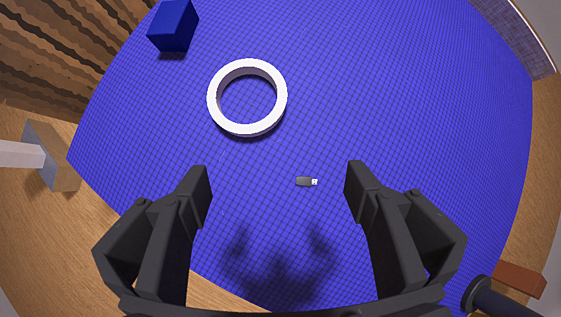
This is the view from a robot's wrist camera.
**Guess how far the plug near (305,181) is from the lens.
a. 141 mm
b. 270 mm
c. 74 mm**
b

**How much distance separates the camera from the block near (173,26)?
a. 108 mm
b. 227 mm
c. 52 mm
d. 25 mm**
b

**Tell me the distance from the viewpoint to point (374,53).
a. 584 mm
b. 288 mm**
b

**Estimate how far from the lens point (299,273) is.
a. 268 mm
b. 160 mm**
a

